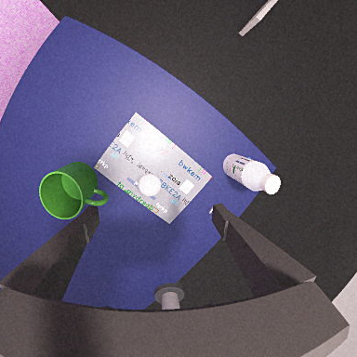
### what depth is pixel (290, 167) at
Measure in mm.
1276 mm.

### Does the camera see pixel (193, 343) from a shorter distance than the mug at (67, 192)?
Yes.

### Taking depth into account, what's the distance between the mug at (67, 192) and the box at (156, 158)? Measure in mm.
221 mm.

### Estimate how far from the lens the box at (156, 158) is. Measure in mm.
356 mm.

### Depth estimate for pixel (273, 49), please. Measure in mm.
1024 mm.

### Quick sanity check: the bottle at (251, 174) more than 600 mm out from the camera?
No.

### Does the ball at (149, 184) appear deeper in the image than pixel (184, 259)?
No.

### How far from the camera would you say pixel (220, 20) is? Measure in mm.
928 mm.

